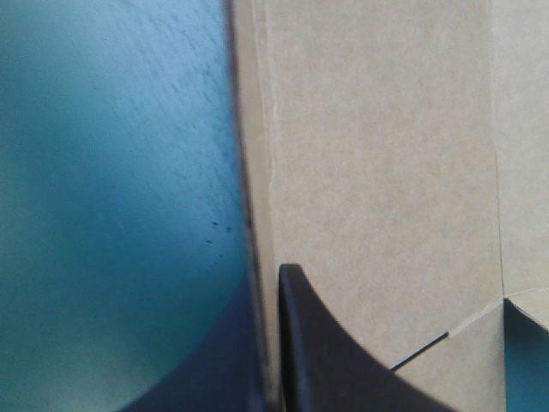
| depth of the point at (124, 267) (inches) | 11.9 |
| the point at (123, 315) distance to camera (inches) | 11.7 |
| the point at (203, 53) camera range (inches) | 13.1 |
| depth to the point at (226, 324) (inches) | 3.4 |
